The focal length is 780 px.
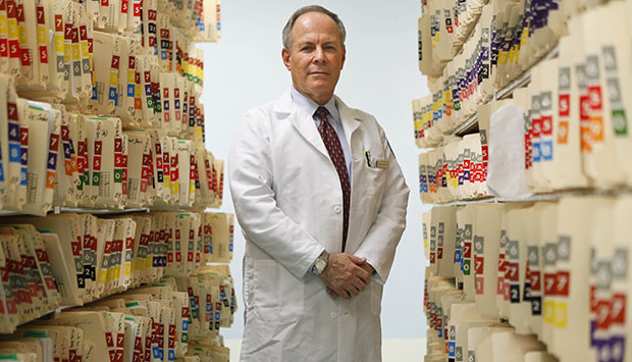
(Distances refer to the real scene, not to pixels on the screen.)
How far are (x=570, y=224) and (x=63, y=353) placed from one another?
5.96 feet

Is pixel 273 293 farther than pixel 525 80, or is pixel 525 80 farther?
pixel 273 293

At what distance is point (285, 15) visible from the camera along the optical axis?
704cm

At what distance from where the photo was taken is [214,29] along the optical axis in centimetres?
529

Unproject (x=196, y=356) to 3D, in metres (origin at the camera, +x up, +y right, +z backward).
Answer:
(-0.99, -0.68, -4.42)

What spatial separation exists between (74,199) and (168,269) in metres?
1.55

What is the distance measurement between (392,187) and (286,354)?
31.9 inches

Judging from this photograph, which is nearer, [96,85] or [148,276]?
[96,85]

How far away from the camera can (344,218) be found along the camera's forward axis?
298cm

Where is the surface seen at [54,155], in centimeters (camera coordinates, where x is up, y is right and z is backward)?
(7, -75, -224)

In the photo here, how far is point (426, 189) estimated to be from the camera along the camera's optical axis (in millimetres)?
4965

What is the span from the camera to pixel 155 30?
3994 millimetres

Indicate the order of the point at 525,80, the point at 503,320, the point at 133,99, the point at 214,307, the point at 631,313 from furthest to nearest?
the point at 214,307 > the point at 133,99 > the point at 503,320 > the point at 525,80 > the point at 631,313

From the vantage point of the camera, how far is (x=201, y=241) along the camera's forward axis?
15.3 feet

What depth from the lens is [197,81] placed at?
517 cm

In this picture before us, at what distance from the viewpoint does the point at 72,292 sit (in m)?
2.56

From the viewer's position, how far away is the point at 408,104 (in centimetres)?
716

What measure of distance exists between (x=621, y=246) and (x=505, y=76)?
4.57ft

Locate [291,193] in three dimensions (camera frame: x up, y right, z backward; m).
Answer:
(-0.05, -0.09, -2.94)

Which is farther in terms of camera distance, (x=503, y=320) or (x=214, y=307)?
(x=214, y=307)

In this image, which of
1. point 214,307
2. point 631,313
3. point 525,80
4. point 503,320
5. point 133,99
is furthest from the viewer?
point 214,307

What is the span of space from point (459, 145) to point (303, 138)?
0.84m

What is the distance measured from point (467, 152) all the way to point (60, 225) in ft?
5.45
